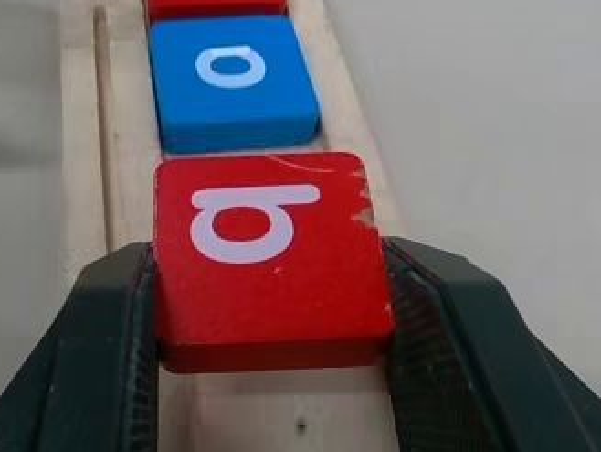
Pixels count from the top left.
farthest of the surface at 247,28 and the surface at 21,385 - The surface at 247,28
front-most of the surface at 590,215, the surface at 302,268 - The surface at 302,268
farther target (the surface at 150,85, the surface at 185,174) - The surface at 150,85
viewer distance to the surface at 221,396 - 11.0 centimetres
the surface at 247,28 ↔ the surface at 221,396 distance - 8.0 centimetres
